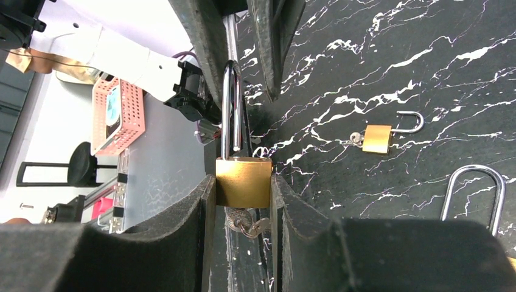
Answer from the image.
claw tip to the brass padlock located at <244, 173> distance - 0.012 meters
